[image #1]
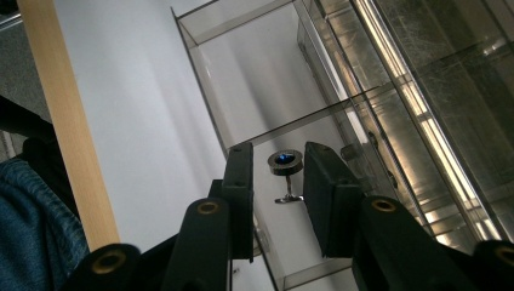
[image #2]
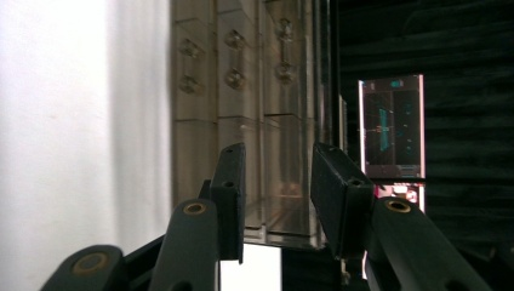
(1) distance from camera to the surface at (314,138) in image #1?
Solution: It's about 21.2 cm away.
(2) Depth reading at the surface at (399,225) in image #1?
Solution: About 6.1 cm.
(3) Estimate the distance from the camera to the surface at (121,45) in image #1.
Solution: About 24.2 cm from the camera.
